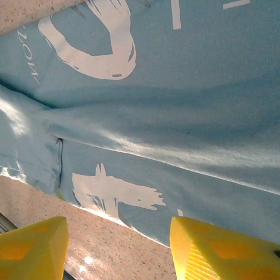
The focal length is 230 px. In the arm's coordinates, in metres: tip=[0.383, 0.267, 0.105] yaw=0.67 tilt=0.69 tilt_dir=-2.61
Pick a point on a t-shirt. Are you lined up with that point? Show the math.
T-shirt: pixel (190, 116)
Where the gripper would land if lowered straight down: (201, 154)
Gap right in the picture: about -0.010 m
Gap up in the picture: about 0.026 m
Picture right, in the arm's axes = (cos(yaw), sin(yaw)) = (cos(0.67), sin(0.67)) = (0.784, 0.621)
Picture up, in the arm's axes = (-sin(yaw), cos(yaw)) = (-0.621, 0.784)
Move = gap right * picture right + gap up * picture up = -0.010 * (0.784, 0.621) + 0.026 * (-0.621, 0.784) = (-0.024, 0.014) m
Target = tip + move = (0.383, 0.267) + (-0.024, 0.014) = (0.359, 0.281) m
Length of the move = sqrt((-0.024)^2 + 0.014^2) = 0.028 m
Lined up (within 0.02 m)? 0.028 >= 0.02, so no
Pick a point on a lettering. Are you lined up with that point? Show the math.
Lettering: pixel (97, 35)
Where the gripper would land if lowered straight down: (201, 154)
Gap right in the picture: about -0.094 m
Gap up in the picture: about 0.081 m
Picture right, in the arm's axes = (cos(yaw), sin(yaw)) = (cos(0.67), sin(0.67)) = (0.784, 0.621)
Picture up, in the arm's axes = (-sin(yaw), cos(yaw)) = (-0.621, 0.784)
Move = gap right * picture right + gap up * picture up = -0.094 * (0.784, 0.621) + 0.081 * (-0.621, 0.784) = (-0.124, 0.005) m
Target = tip + move = (0.383, 0.267) + (-0.124, 0.005) = (0.259, 0.272) m
Length of the move = sqrt((-0.124)^2 + 0.005^2) = 0.124 m
Lined up (within 0.02 m)? 0.124 >= 0.02, so no
